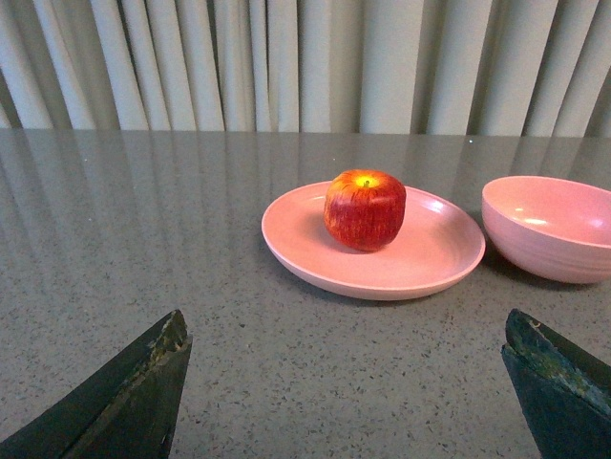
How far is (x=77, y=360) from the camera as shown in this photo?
23.8 centimetres

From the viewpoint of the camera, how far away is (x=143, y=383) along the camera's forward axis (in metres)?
0.08

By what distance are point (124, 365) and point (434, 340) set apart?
8.87 inches

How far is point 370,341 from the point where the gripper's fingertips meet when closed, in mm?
167

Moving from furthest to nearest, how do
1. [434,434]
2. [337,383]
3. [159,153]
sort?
[159,153], [337,383], [434,434]

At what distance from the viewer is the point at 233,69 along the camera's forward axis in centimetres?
65.7

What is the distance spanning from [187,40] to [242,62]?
3.72 inches

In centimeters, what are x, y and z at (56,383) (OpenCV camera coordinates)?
(-14.7, 8.8, 22.2)

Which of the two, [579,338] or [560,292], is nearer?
[579,338]

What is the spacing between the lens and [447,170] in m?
0.56

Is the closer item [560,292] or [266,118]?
[560,292]

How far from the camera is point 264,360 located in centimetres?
24.1

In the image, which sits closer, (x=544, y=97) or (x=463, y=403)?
(x=463, y=403)

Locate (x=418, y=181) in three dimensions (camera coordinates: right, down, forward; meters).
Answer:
(0.155, -0.073, 0.521)

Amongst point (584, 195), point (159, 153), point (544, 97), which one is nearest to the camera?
point (584, 195)

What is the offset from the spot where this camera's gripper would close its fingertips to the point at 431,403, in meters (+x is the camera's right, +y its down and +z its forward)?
(0.062, 0.074, 0.114)

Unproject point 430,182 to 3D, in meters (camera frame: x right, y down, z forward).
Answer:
(0.170, -0.072, 0.518)

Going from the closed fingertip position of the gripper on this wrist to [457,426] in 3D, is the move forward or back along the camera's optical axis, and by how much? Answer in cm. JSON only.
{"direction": "forward", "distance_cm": 10.2}

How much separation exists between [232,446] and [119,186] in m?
0.39

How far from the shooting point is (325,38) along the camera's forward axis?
2.091ft

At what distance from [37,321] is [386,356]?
0.24 m

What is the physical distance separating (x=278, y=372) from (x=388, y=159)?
17.54 inches

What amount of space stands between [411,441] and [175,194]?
0.38 metres

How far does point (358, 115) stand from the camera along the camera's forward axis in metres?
0.76

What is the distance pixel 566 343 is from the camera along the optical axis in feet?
0.27

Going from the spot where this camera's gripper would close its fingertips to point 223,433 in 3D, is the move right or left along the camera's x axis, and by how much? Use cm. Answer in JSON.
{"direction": "left", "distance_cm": 5.1}

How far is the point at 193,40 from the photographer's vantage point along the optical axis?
630mm
